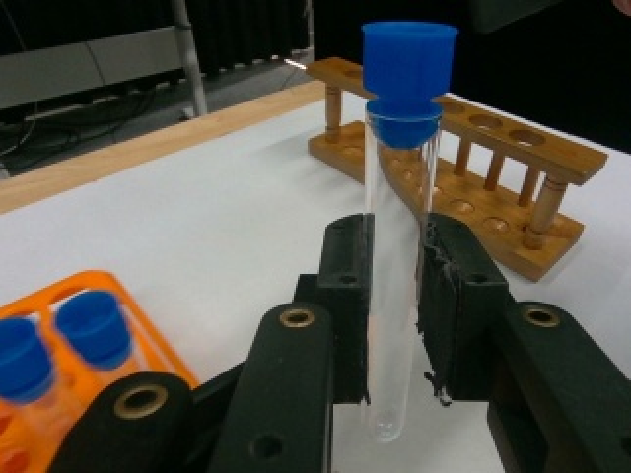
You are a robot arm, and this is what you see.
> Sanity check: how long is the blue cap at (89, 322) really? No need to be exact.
~2cm
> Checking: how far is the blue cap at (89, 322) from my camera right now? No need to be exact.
~11cm
